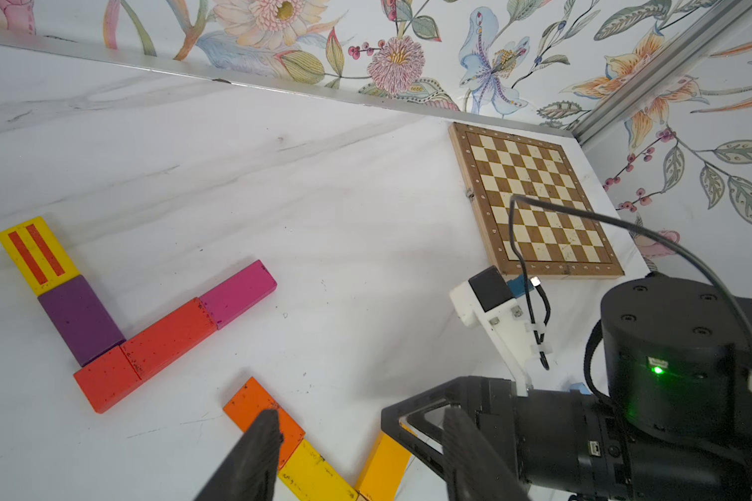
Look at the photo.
What's the actual width across the magenta block seen at [239, 290]? A rough figure will do. Don't use digits.
Answer:
Three centimetres
Compute the norm of the vector from the magenta block seen at [239, 290] to the purple block seen at [79, 317]. A rough figure will do. Don't use digits.
Answer:
Eleven centimetres
What distance is the striped yellow block seen at [37, 253] from the camera at? A rough figure will do. Don't use digits.
Answer:
Twenty-five centimetres
